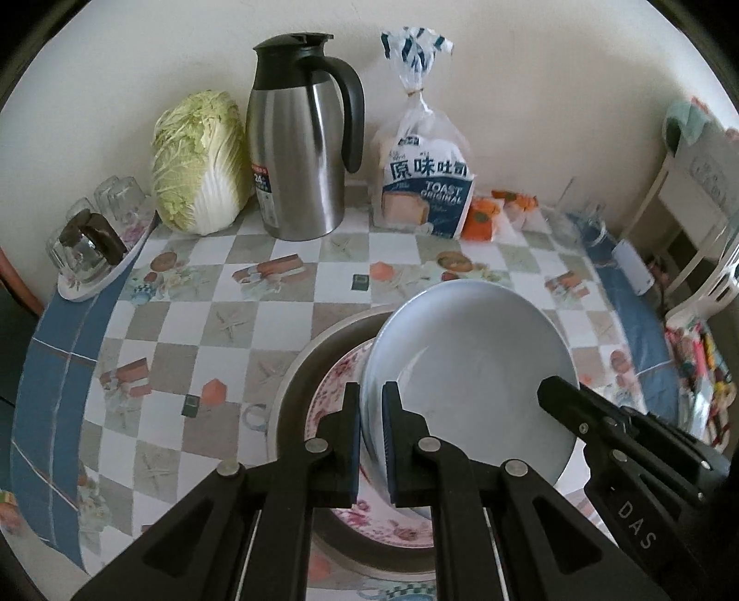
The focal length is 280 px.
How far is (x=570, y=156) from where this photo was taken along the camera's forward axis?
38.6cm

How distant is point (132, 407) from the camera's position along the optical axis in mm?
235

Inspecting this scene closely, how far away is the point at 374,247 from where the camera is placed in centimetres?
38.0

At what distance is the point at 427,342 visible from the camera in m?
0.147

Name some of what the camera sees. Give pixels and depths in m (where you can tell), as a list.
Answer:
- wide grey plate (296,375): 0.216 m
- pale blue plate (471,365): 0.151 m
- steel jug (300,153): 0.282 m
- tray (94,288)
- pink floral plate (333,393): 0.222 m
- cabbage (199,162): 0.258 m

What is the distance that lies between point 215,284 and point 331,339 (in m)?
0.206

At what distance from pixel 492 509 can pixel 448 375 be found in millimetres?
89

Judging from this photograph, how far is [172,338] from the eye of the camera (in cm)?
28.8

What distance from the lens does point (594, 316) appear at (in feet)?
1.121

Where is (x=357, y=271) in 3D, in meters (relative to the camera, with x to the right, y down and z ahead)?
(-0.014, -0.059, 0.354)

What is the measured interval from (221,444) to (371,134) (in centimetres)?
47.6

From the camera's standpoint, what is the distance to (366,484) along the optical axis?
0.641 ft

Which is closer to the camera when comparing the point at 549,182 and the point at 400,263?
the point at 400,263

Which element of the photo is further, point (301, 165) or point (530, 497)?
point (301, 165)

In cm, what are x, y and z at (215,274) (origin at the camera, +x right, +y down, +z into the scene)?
(-20.6, -5.8, 34.1)

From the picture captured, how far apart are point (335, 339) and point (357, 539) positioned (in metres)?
0.161

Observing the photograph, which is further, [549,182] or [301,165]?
[549,182]

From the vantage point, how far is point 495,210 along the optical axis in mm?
383
